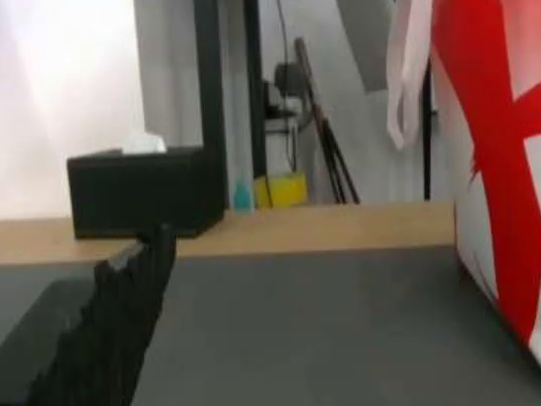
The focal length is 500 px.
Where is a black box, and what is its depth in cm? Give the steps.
Pixel: (124, 195)
Endpoints: (70, 195), (225, 191)
Apparent span = sqrt((225 - 70)**2 + (195 - 191)**2) = 155 px
True span ~ 22.6 cm
Distance from the camera = focal length * true span / apparent span = 500 * 22.6 / 155 = 72.9 cm
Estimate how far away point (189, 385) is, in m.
0.361
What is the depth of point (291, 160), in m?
1.926
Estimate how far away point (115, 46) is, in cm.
85.6
